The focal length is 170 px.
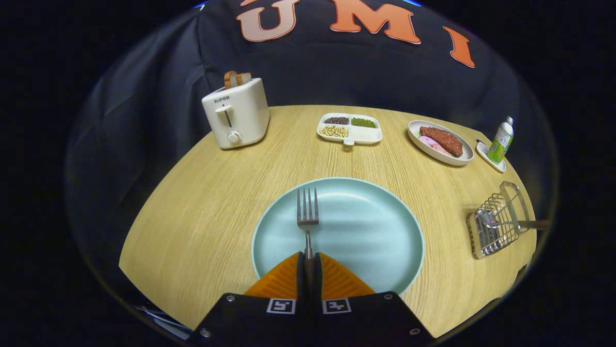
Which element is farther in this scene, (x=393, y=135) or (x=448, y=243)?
(x=393, y=135)

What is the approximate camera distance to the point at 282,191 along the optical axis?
26.9 cm

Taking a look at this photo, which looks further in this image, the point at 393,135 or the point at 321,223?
the point at 393,135

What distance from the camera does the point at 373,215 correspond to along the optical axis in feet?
0.70

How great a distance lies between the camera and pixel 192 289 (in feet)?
0.42

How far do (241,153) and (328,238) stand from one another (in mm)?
295

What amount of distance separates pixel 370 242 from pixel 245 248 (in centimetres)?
16.0

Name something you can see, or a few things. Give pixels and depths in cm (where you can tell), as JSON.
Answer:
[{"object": "wire cutlery holder", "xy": [494, 228]}, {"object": "worktop", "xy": [207, 199], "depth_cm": 26.6}, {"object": "white toaster", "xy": [236, 119], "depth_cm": 33.4}, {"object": "pale blue plate", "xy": [367, 235], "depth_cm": 19.0}, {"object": "tray", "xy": [483, 150]}]

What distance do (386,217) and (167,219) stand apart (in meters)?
0.38

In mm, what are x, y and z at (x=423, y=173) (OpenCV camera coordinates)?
(227, -5, 278)

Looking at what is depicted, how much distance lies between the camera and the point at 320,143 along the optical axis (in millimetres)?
377

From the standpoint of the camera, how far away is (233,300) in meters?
0.06

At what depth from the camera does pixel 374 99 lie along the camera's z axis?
2.002 ft

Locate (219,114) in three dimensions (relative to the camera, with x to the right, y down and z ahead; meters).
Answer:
(-0.191, -0.150, 0.313)

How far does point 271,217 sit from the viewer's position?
204 mm

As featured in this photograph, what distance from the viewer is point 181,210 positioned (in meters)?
0.25

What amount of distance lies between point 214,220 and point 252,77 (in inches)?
29.04

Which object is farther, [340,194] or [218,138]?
[218,138]
